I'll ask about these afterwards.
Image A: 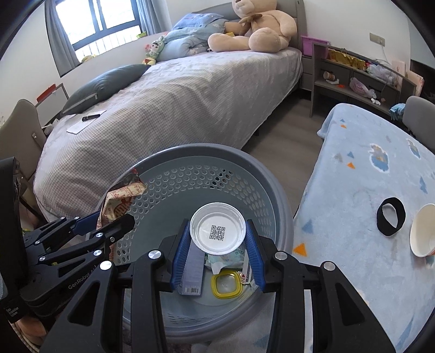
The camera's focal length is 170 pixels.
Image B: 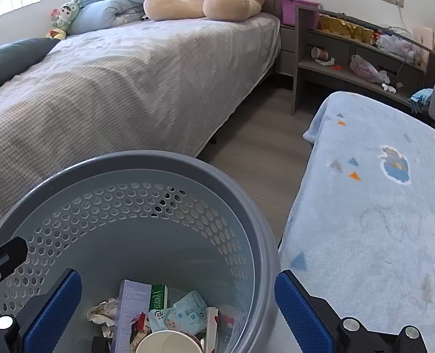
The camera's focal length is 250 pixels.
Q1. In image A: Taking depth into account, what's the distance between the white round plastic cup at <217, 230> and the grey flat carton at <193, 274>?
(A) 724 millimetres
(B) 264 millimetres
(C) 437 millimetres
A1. (B)

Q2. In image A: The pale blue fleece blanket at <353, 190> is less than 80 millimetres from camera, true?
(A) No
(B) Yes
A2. (A)

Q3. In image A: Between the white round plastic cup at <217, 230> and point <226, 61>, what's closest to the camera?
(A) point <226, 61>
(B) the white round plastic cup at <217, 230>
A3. (B)

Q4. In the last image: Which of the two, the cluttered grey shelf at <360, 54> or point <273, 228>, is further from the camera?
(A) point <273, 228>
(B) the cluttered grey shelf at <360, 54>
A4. (B)

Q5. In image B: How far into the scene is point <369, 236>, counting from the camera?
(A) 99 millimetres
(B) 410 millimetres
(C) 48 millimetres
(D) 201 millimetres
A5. (D)

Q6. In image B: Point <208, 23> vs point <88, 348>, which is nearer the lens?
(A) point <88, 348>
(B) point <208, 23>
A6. (A)

